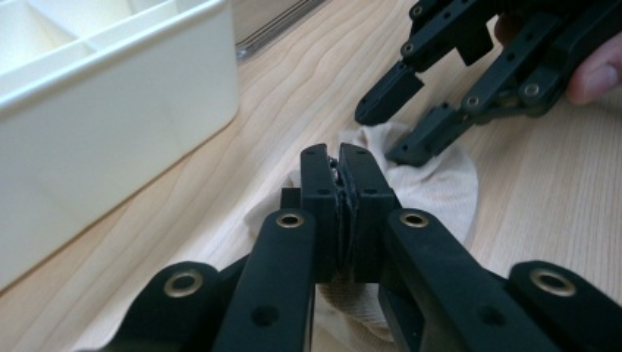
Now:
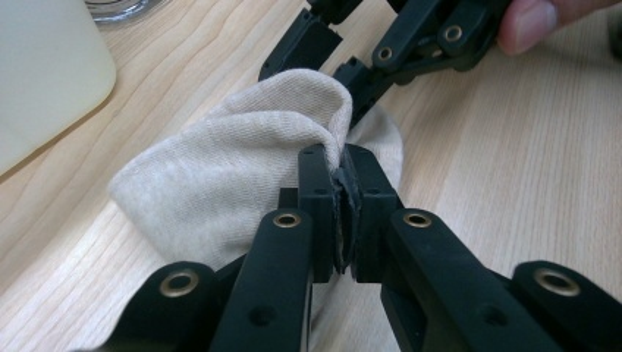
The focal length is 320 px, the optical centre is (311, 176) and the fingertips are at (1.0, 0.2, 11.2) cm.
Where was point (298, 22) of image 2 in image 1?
[394, 71]
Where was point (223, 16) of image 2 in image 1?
[316, 59]
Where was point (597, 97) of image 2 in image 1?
out of view
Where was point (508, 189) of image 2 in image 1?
[563, 216]
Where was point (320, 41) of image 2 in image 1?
[408, 86]
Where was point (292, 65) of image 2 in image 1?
[385, 104]
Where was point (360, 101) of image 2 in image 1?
[446, 136]
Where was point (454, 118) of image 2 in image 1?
[513, 154]
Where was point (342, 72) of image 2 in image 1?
[435, 112]
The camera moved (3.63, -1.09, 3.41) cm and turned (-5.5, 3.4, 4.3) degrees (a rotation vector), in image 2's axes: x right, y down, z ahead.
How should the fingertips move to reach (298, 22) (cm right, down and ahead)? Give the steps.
Same point in image 1: (394, 71)
Lens distortion: small
With the camera's turn undone = (394, 71) rotated by (5.5, -3.4, -4.3) degrees = (367, 32)
Parallax in x = 367 - 298 = 69 px
Pixels from centre = 367 - 311 = 56 px
Depth = (focal length × move right - pixels from centre × move ahead) / parallax = (320 × 3.63 - 56 × 3.41) / 69 = (1161.6 - 190.96) / 69 = 970.64 / 69 = 14.1 cm
Right of the camera = (x - centre x) × depth / focal length = (298 - 311) × 14.1 / 320 = -0.6 cm
Down from the camera = (y - centre y) × depth / focal length = (22 - 176) × 14.1 / 320 = -6.8 cm
From the fingertips = (right, down, depth) - fingertips = (-0.6, -6.8, 14.1) - (1.0, 0.2, 11.2) = (-1.6, -7.0, 2.9) cm
Is that point where the fingertips would close? no
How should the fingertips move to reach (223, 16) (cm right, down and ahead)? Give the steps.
Same point in image 1: (316, 59)
Lens distortion: small
With the camera's turn undone = (316, 59) rotated by (5.5, -3.4, -4.3) degrees = (286, 23)
Parallax in x = 286 - 223 = 63 px
Pixels from centre = 286 - 311 = -25 px
Depth = (focal length × move right - pixels from centre × move ahead) / parallax = (320 × 3.63 - (-25) × 3.41) / 63 = (1161.6 - (-85.25)) / 63 = 1246.85 / 63 = 19.8 cm
Right of the camera = (x - centre x) × depth / focal length = (223 - 311) × 19.8 / 320 = -5.4 cm
Down from the camera = (y - centre y) × depth / focal length = (16 - 176) × 19.8 / 320 = -9.9 cm
From the fingertips = (right, down, depth) - fingertips = (-5.4, -9.9, 19.8) - (1.0, 0.2, 11.2) = (-6.4, -10.1, 8.6) cm
Is that point where the fingertips would close? no
